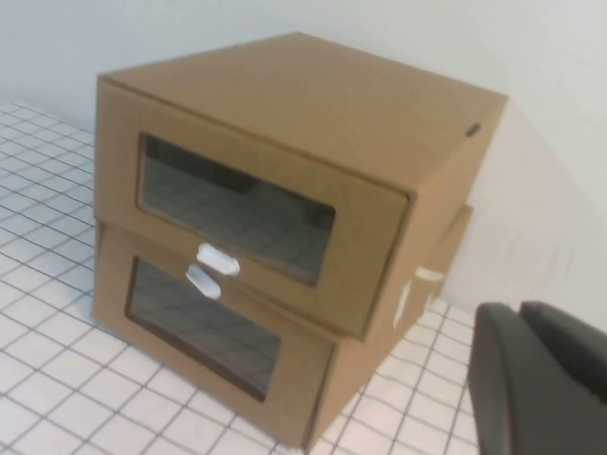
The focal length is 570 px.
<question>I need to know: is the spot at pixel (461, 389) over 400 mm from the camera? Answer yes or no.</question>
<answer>Yes.</answer>
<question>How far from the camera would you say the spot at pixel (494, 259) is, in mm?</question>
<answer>Approx. 720 mm.</answer>
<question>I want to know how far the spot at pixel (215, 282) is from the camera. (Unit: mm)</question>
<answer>Approx. 519 mm.</answer>
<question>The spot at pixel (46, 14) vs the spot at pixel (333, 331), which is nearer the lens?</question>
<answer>The spot at pixel (333, 331).</answer>
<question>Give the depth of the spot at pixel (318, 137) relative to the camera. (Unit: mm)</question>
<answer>Approx. 441 mm.</answer>
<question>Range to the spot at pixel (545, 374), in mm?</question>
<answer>Approx. 79 mm.</answer>
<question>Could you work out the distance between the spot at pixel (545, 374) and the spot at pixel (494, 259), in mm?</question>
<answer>Approx. 675 mm.</answer>
